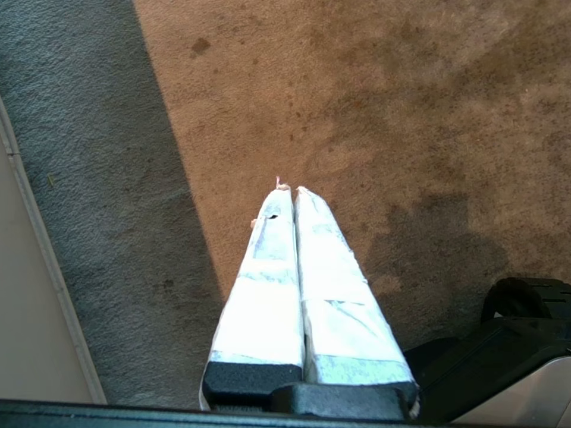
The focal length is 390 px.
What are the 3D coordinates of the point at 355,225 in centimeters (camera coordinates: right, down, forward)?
(9.6, 1.6, 54.0)

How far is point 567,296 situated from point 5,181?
603 millimetres

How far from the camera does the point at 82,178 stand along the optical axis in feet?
1.682

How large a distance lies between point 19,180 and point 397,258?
473 millimetres

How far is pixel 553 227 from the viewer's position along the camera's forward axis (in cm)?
55.3

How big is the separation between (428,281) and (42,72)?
0.606m

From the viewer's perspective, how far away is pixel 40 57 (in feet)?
1.615

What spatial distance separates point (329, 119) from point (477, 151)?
8.03 inches

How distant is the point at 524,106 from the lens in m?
0.531

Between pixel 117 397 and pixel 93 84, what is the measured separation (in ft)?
1.492

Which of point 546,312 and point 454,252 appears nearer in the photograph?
point 546,312

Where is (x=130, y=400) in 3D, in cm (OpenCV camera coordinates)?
(-23.3, 28.1, 55.1)

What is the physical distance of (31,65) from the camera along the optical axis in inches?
19.40

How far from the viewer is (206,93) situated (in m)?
0.509

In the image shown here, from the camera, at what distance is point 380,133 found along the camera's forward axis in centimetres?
52.6

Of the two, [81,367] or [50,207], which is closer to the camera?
[81,367]

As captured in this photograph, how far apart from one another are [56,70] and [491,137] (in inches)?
23.32

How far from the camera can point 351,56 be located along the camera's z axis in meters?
0.513

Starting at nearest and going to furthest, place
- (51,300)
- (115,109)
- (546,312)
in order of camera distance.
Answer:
(51,300)
(546,312)
(115,109)

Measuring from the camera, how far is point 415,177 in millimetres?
536

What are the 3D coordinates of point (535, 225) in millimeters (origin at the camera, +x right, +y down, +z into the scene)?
(341, 16, 551)

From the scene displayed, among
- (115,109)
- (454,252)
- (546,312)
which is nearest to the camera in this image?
(546,312)
